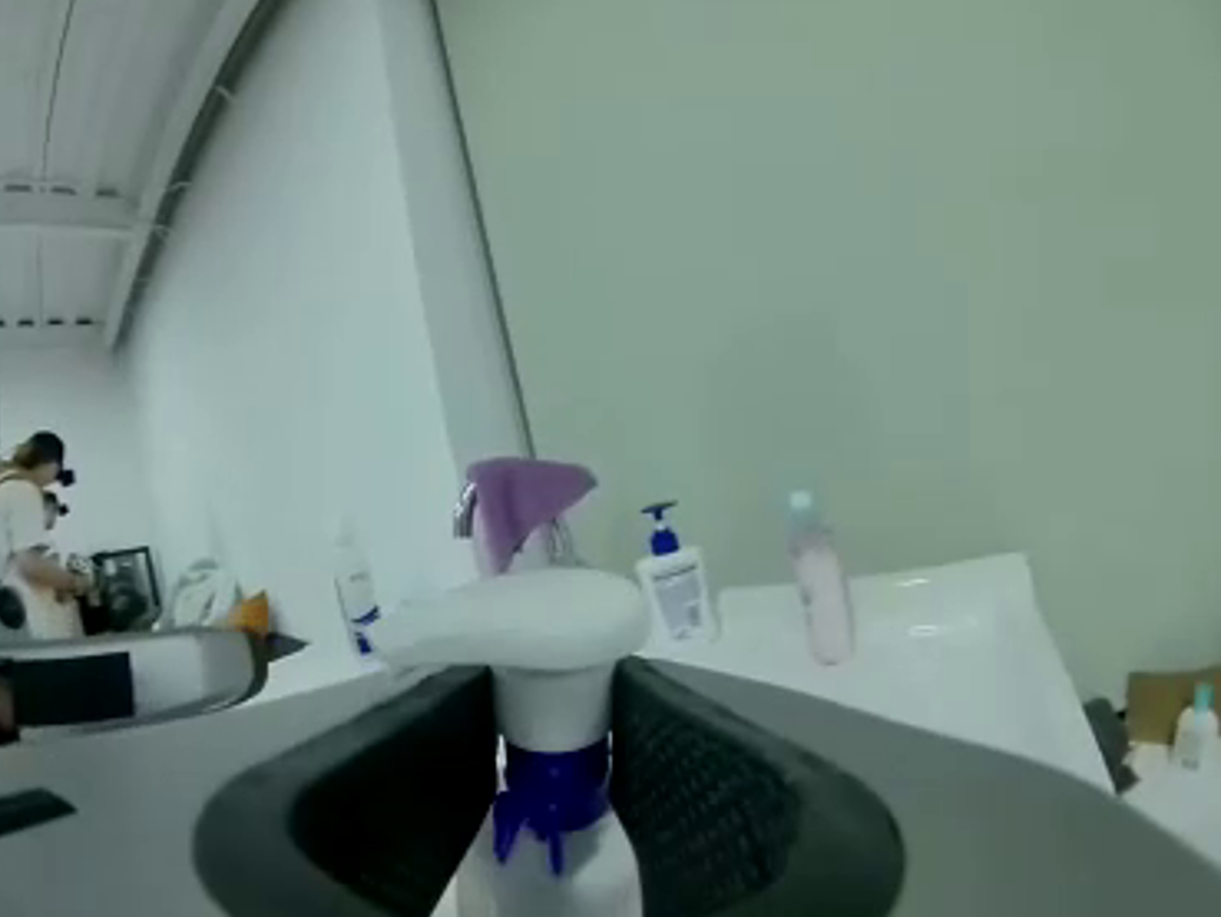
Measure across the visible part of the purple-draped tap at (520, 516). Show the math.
True size ≈ 13.2 cm
Edge pixels: (454, 516), (564, 516)
Size in pixels = 564 − 454 = 110 px
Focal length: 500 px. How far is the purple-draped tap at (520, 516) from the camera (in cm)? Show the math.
Distance = focal length × true size ÷ size in pixels = 500 × 13.2 ÷ 110 = 60.0 cm
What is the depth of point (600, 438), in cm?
89.6
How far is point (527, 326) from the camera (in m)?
0.97
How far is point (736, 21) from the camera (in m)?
0.66
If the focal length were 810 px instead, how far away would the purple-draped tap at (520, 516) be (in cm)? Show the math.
Distance = focal length × true size ÷ size in pixels = 810 × 13.2 ÷ 110 = 97.2 cm
